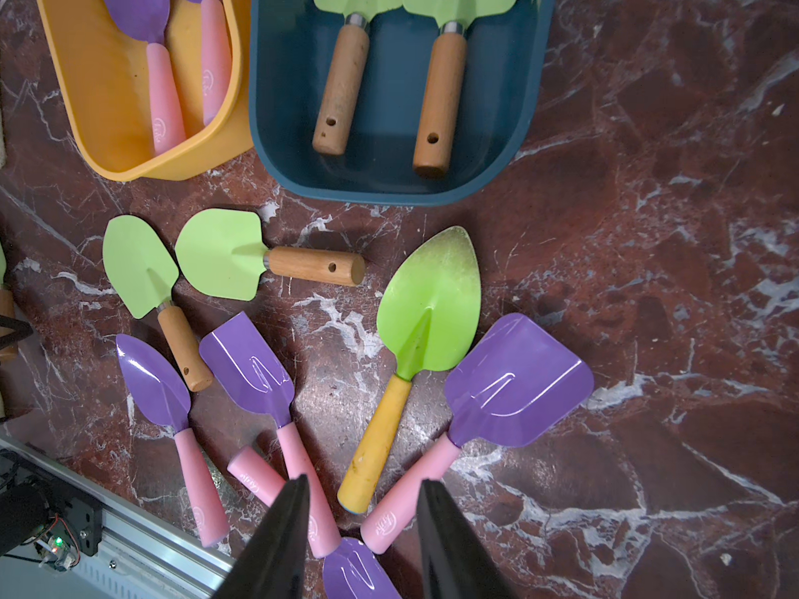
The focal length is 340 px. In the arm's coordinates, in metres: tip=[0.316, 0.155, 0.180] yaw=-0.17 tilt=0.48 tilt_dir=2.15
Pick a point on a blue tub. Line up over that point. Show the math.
Blue tub: at (370, 175)
Where the gripper would land: (439, 348)
Error right in the picture ≈ -0.055 m
Error up in the picture ≈ 0.119 m
Picture right, in the arm's axes = (cos(yaw), sin(yaw)) = (cos(-0.17), sin(-0.17)) = (0.986, -0.169)
Picture up, in the arm's axes = (-sin(yaw), cos(yaw)) = (0.169, 0.986)
Move = error right × picture right + error up × picture up = -0.055 × (0.986, -0.169) + 0.119 × (0.169, 0.986) = (-0.034, 0.127) m
Target = tip + move = (0.316, 0.155) + (-0.034, 0.127) = (0.282, 0.282) m
Distance to move = √((-0.034)² + 0.127²) = 0.131 m
Lined up already (within 0.02 m)? 0.131 ≥ 0.02, so no
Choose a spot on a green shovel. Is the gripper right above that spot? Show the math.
Green shovel: at (427, 321)
Where the gripper would land: (439, 348)
Error right in the picture ≈ -0.009 m
Error up in the picture ≈ 0.018 m
Picture right, in the arm's axes = (cos(yaw), sin(yaw)) = (cos(-0.17), sin(-0.17)) = (0.986, -0.169)
Picture up, in the arm's axes = (-sin(yaw), cos(yaw)) = (0.169, 0.986)
Move = error right × picture right + error up × picture up = -0.009 × (0.986, -0.169) + 0.018 × (0.169, 0.986) = (-0.006, 0.019) m
Target = tip + move = (0.316, 0.155) + (-0.006, 0.019) = (0.310, 0.174) m
Distance to move = √((-0.006)² + 0.019²) = 0.01992 m
Lined up (within 0.02 m)? 0.01992 < 0.02, so yes
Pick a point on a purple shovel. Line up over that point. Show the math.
Purple shovel: at (154, 383)
Where the gripper would land: (439, 348)
Error right in the picture ≈ -0.288 m
Error up in the picture ≈ -0.061 m
Picture right, in the arm's axes = (cos(yaw), sin(yaw)) = (cos(-0.17), sin(-0.17)) = (0.986, -0.169)
Picture up, in the arm's axes = (-sin(yaw), cos(yaw)) = (0.169, 0.986)
Move = error right × picture right + error up × picture up = -0.288 × (0.986, -0.169) + (-0.061) × (0.169, 0.986) = (-0.294, -0.011) m
Target = tip + move = (0.316, 0.155) + (-0.294, -0.011) = (0.022, 0.144) m
Distance to move = √((-0.294)² + (-0.011)²) = 0.294 m
Lined up already (within 0.02 m)? 0.294 ≥ 0.02, so no
